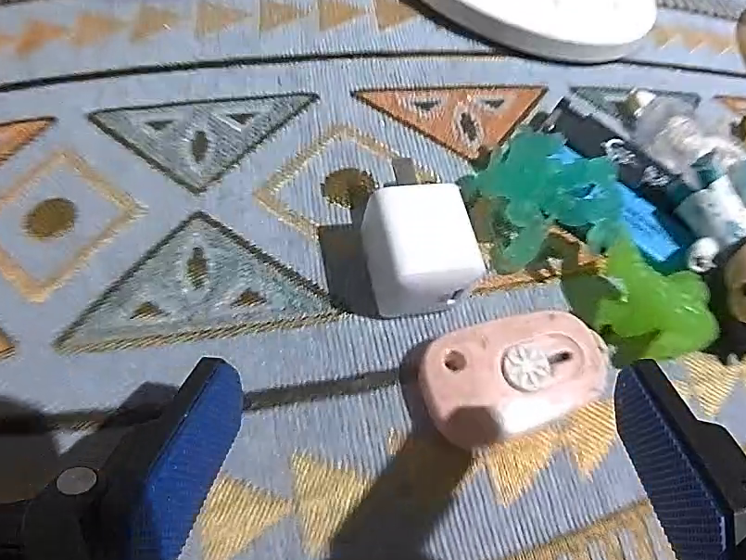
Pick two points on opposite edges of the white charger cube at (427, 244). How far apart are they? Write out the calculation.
Actual span: about 3.1 cm
Edge pixels: (366, 259), (474, 233)
Span in pixels = sqrt((474 - 366)^2 + (259 - 233)^2) = 111 px
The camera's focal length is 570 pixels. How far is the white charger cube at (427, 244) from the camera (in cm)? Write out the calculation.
Distance = focal length * actual span / span in pixels = 570 * 3.1 / 111 = 15.9 cm
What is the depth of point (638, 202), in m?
0.201
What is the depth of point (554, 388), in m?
0.154
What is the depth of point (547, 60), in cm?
25.6
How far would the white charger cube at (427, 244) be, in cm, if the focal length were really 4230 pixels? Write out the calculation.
Distance = focal length * actual span / span in pixels = 4230 * 3.1 / 111 = 118.1 cm
